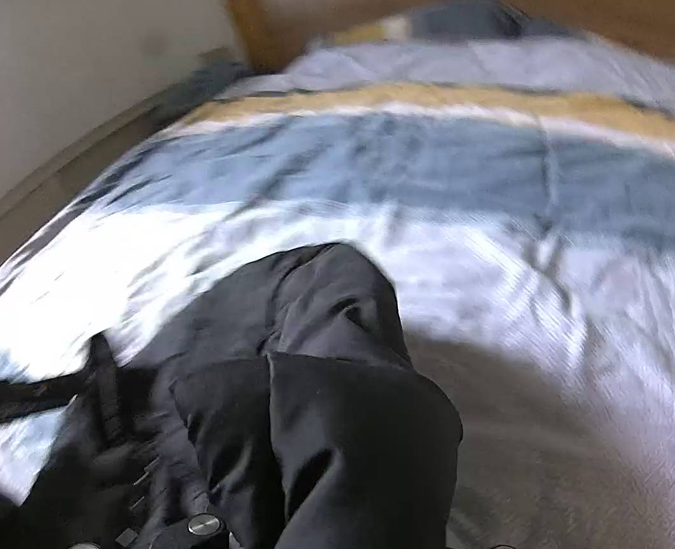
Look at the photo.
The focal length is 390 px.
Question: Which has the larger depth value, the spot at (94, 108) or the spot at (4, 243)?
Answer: spot at (94, 108)

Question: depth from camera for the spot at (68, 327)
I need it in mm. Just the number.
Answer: 385

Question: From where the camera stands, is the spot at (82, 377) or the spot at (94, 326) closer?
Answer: spot at (82, 377)

